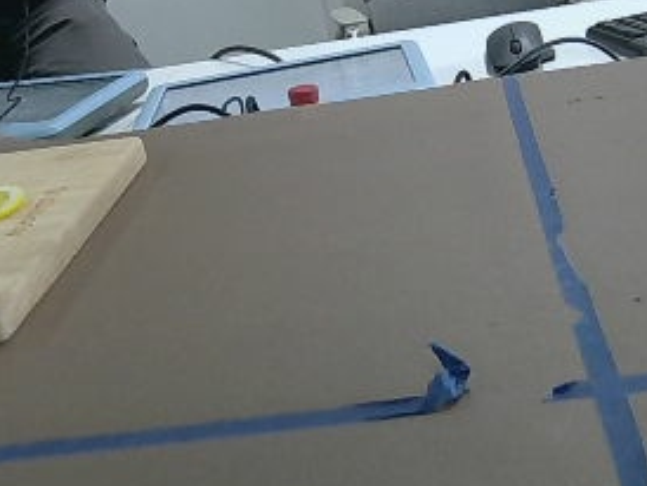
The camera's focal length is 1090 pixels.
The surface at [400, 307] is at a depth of 0.441m.
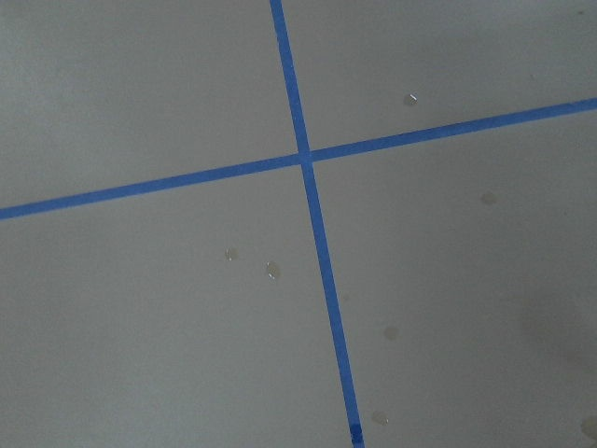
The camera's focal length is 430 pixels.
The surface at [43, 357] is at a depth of 0.388m.
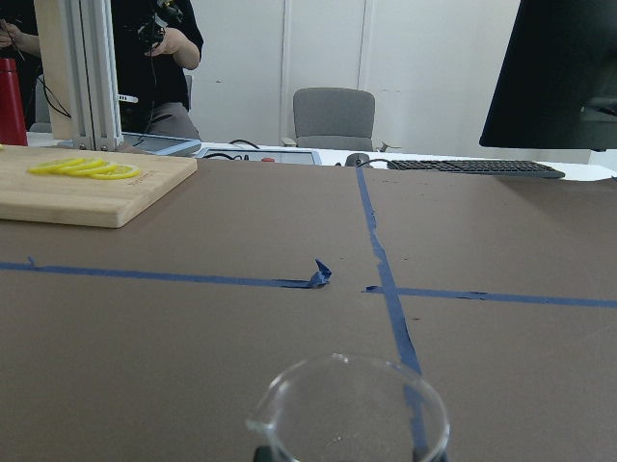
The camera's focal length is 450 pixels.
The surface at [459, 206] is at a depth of 0.537m.
